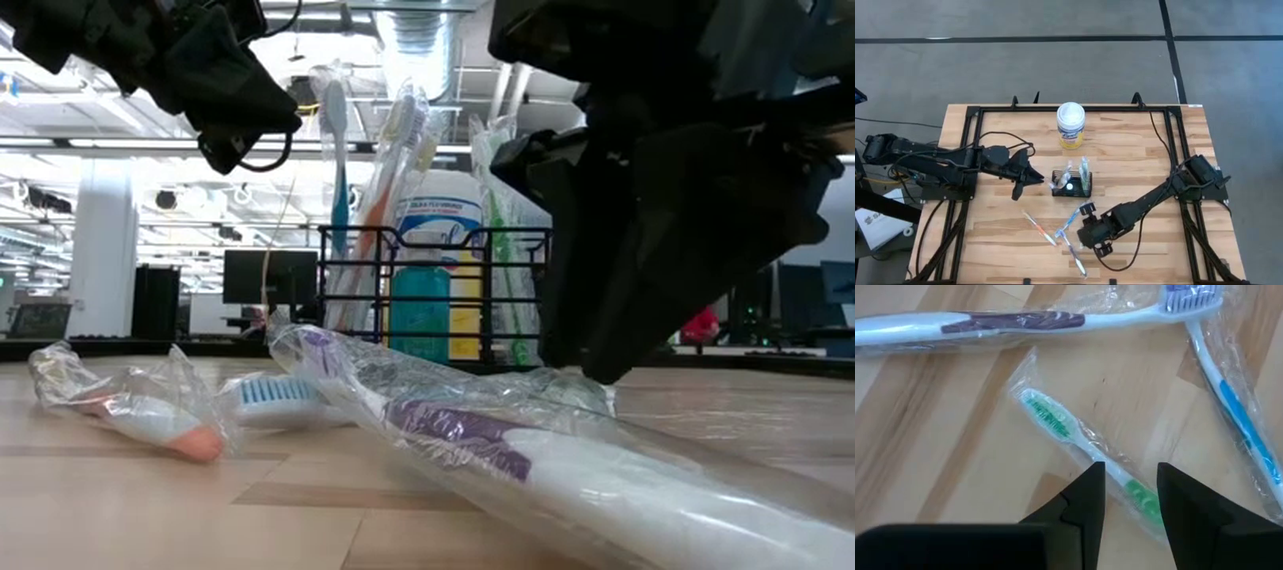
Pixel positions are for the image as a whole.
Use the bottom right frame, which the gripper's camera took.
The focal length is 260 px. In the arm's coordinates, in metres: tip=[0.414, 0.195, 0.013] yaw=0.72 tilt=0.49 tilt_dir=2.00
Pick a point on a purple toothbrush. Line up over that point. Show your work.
Purple toothbrush: pixel (1012, 321)
Where the gripper would land: (1121, 469)
Gap right in the image ~ -0.053 m
Gap up in the image ~ 0.068 m
Image right, in the arm's axes = (cos(yaw), sin(yaw)) = (cos(0.72), sin(0.72)) = (0.752, 0.659)
Image up, in the arm's axes = (-sin(yaw), cos(yaw)) = (-0.659, 0.752)
Move = gap right * image right + gap up * image up = -0.053 * (0.752, 0.659) + 0.068 * (-0.659, 0.752) = (-0.085, 0.016) m
Target = tip + move = (0.414, 0.195) + (-0.085, 0.016) = (0.329, 0.211) m
Length of the move = sqrt((-0.085)**2 + 0.016**2) = 0.086 m
Lined up before the move (within 0.02 m)? 0.086 >= 0.02, so no
